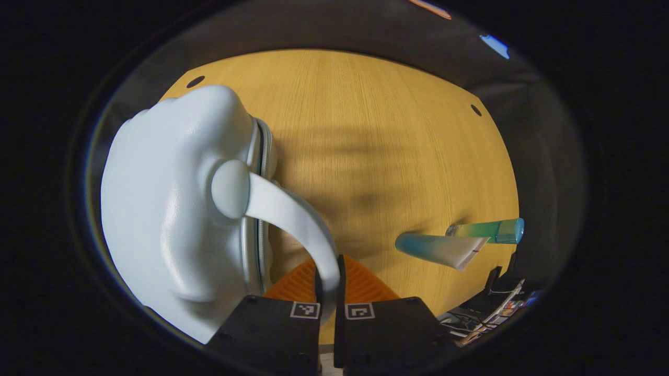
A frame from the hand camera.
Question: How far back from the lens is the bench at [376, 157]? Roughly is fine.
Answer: 22 centimetres.

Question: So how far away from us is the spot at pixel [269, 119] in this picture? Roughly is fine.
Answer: 21 centimetres.

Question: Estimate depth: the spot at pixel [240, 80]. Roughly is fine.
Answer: 21 centimetres.

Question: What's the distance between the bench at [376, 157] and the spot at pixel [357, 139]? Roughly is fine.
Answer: 4 centimetres.

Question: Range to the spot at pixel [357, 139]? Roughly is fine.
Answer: 22 centimetres.

